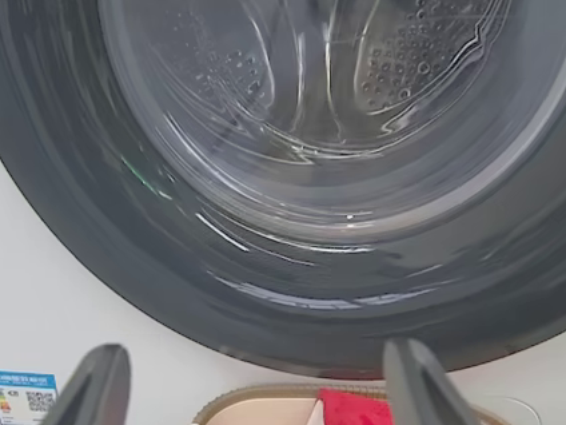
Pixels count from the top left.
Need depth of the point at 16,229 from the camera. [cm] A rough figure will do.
Roughly 49 centimetres.
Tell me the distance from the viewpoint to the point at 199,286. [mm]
Roughly 470 millimetres.
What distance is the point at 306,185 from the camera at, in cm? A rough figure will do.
Roughly 50 centimetres.
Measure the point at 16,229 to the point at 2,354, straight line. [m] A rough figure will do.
Roughly 0.13 metres.
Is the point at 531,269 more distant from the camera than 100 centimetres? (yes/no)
No.
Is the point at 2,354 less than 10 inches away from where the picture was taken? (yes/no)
No.
